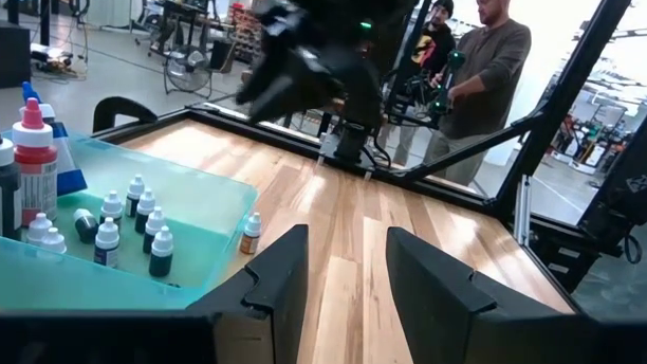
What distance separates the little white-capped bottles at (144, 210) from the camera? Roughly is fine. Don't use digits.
Thirty-five centimetres.
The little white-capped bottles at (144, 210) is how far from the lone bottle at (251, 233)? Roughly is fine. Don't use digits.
Eleven centimetres.
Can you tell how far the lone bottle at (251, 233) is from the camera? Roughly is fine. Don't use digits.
Thirty-seven centimetres.
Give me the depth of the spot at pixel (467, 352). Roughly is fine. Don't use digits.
Six centimetres.
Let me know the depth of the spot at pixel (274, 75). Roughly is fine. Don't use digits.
Thirty-three centimetres.
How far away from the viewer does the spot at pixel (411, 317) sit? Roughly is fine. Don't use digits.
Nine centimetres.
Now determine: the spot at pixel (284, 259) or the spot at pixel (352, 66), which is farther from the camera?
The spot at pixel (352, 66).
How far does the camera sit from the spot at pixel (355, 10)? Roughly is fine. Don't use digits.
Twenty-nine centimetres.
